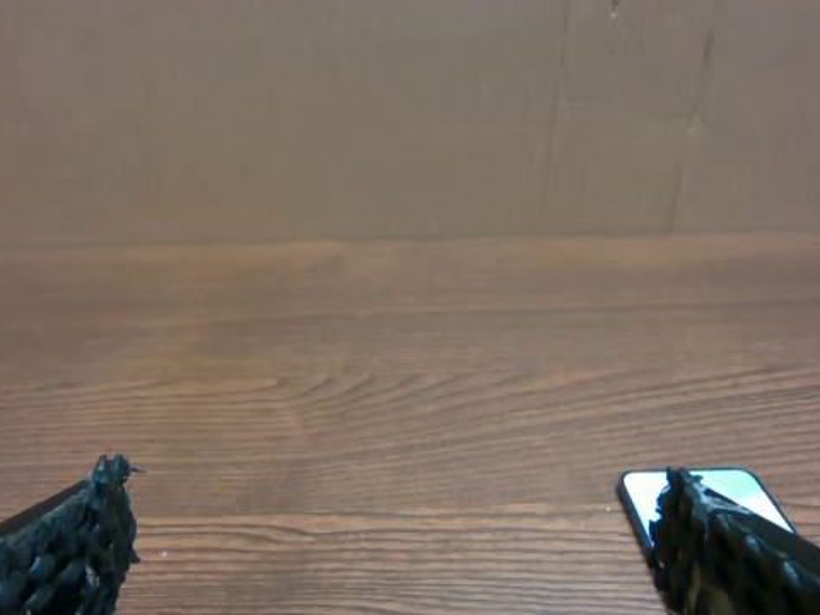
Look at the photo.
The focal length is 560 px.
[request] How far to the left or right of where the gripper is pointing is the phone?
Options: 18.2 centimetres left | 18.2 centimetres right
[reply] 18.2 centimetres right
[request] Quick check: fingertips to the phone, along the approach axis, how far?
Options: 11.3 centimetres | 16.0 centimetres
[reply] 16.0 centimetres
